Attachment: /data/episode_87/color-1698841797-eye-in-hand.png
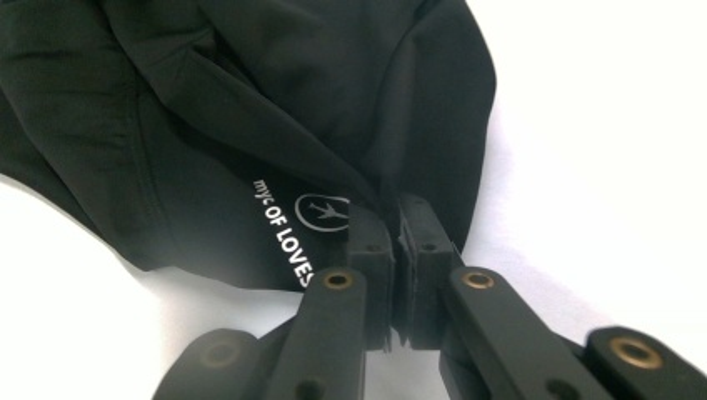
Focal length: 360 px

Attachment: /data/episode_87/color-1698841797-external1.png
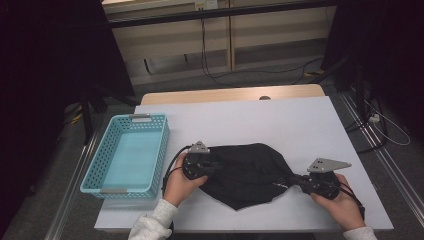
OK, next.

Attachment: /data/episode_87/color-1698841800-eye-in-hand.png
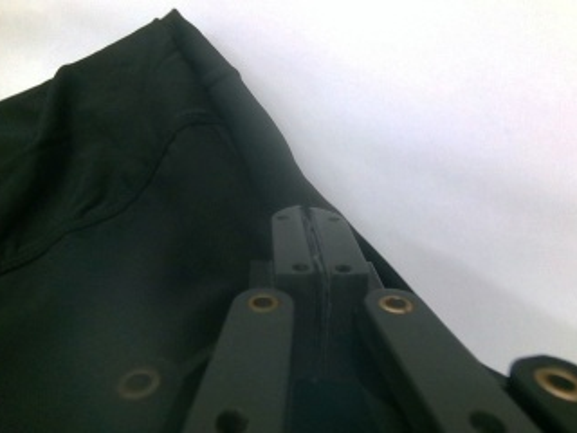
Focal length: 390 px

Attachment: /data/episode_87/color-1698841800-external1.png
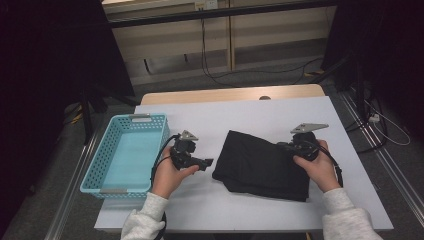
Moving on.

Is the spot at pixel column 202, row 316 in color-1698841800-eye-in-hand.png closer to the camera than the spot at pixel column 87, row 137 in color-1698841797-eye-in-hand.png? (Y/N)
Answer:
Y
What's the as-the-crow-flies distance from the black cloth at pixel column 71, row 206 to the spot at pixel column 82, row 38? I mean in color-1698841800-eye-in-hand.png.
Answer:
13.9 cm
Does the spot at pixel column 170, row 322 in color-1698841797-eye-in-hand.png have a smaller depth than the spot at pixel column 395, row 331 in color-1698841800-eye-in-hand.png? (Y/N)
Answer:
N
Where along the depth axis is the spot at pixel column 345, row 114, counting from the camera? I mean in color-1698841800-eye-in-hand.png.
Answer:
19.2 cm
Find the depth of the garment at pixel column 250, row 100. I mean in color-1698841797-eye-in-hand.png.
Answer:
13.6 cm
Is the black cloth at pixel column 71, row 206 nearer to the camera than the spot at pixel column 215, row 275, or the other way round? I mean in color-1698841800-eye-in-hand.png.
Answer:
the spot at pixel column 215, row 275
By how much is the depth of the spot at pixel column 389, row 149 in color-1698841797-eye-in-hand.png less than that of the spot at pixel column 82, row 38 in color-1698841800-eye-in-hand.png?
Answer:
12.2 cm
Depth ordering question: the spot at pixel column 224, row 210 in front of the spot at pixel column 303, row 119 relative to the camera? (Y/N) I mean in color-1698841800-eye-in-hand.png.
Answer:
Y
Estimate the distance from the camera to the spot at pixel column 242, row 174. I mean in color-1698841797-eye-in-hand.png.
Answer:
13.6 cm
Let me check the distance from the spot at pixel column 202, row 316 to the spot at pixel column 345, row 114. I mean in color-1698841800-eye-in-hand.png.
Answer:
12.0 cm
